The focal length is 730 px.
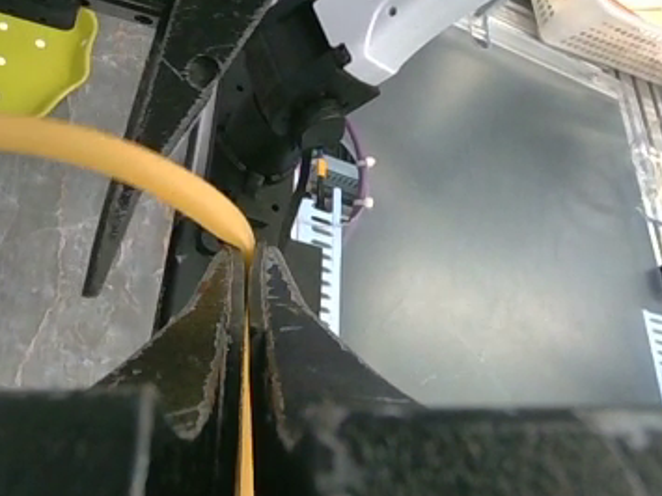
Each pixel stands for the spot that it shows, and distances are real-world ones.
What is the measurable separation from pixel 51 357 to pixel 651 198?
0.669 metres

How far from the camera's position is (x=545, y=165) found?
765 mm

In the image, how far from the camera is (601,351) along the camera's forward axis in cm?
68.8

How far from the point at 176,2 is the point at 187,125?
0.120 feet

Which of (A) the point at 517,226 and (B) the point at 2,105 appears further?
(A) the point at 517,226

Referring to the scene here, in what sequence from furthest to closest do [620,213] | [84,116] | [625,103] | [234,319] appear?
[625,103] > [620,213] > [84,116] > [234,319]

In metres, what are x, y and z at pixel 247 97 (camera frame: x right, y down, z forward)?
(-0.060, -0.107, 0.513)

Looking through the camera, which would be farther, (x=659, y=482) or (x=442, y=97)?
(x=442, y=97)

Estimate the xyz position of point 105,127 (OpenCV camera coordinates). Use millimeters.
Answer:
(-163, -87, 511)

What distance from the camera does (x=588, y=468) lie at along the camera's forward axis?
0.113 ft

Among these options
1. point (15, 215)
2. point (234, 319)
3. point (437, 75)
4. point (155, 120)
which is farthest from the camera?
point (437, 75)

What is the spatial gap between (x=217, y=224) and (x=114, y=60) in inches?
17.62

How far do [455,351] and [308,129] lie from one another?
0.762 feet

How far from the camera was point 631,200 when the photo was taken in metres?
0.819

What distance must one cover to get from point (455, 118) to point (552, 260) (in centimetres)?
16.1

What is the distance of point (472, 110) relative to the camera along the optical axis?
0.742 meters

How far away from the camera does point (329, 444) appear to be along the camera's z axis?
0.035 m

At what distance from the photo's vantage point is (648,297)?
2.488 feet

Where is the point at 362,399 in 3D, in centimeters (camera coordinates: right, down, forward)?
(0.3, 1.5, 7.6)

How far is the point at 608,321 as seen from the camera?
0.712 m

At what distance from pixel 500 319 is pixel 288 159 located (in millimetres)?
238

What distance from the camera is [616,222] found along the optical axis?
78.5 cm
